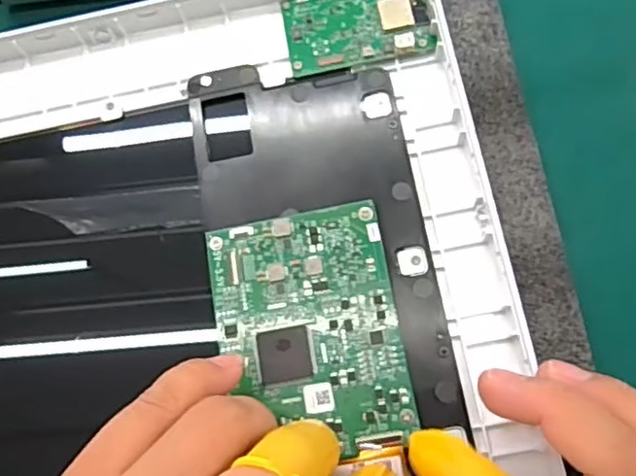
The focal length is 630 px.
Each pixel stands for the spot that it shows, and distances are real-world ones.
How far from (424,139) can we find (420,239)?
0.144 feet

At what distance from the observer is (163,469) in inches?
6.81

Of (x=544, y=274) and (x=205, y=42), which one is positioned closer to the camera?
(x=544, y=274)

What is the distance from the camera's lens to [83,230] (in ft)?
3.744

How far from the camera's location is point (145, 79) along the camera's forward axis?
28.8cm

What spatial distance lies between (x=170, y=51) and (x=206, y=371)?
0.519 ft

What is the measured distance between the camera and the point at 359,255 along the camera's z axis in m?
0.247

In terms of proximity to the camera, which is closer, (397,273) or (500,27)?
(397,273)

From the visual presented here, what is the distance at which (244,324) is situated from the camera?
0.801 ft

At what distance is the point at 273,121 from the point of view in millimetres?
270

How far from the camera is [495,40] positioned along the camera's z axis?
277 millimetres

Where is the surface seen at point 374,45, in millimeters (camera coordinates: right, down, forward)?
(25, -85, 275)

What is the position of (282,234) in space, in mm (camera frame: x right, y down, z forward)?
(-14, -2, 251)

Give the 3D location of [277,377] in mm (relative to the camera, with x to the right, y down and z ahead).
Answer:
(-15, 52, 238)

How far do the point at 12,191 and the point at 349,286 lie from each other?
0.988m

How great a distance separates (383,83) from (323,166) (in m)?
0.046

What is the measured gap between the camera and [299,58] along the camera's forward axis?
278 mm

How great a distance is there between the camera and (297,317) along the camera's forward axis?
0.243 meters

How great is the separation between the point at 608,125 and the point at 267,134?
0.486 ft
